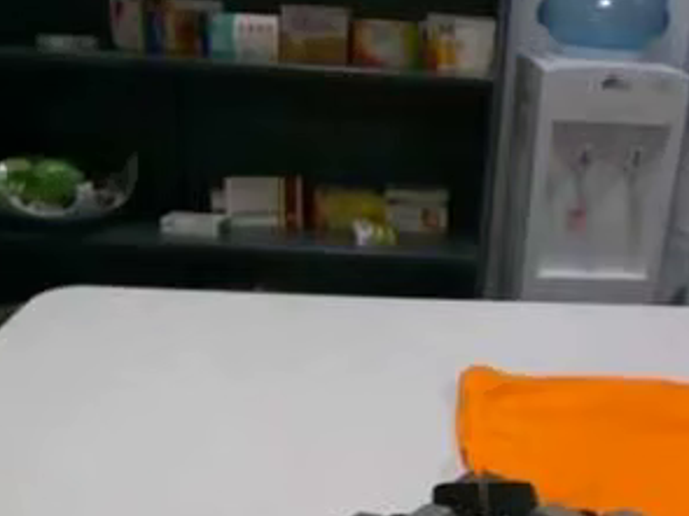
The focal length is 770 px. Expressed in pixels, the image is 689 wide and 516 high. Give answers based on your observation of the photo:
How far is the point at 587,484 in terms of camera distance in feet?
1.21

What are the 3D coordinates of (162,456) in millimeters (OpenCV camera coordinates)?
(-92, 102, 402)

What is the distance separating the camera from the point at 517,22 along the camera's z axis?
67.71 inches

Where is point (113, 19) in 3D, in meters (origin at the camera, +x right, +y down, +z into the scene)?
(-0.509, -0.528, 1.828)

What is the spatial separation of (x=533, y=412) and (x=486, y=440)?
4.3 cm

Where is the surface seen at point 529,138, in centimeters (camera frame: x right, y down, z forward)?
(37.7, -24.1, 154.7)

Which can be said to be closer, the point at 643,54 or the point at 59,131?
the point at 643,54

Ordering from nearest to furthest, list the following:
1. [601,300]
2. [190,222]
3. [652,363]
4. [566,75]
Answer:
1. [652,363]
2. [566,75]
3. [601,300]
4. [190,222]

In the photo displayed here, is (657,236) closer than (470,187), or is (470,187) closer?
(657,236)

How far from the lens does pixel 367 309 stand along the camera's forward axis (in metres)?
0.58

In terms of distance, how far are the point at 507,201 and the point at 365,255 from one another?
34.4 centimetres

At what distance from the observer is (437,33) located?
1.64 meters

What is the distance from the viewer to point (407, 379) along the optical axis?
47.4 cm

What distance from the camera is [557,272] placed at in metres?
1.60

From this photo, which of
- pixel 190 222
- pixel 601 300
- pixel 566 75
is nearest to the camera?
pixel 566 75

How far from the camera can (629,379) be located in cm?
45.4

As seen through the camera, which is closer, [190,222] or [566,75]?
[566,75]

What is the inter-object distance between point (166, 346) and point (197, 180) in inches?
58.26

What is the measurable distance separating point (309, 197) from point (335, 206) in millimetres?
81

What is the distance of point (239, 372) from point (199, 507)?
0.13 meters

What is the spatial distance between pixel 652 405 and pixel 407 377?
0.494 feet

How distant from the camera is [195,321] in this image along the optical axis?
558mm

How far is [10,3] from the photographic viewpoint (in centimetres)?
187.5
